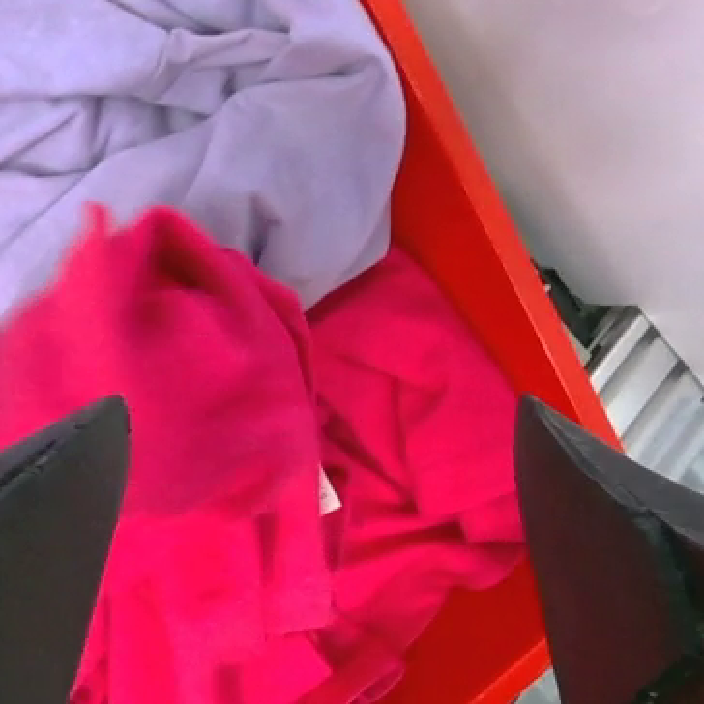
Reply with right or left: which side of the red bin at (445, 204) is the lilac t-shirt at (39, 97) on in the image? left
Say whether the red bin at (445, 204) appears up or down from the lilac t-shirt at (39, 97) in the image. down
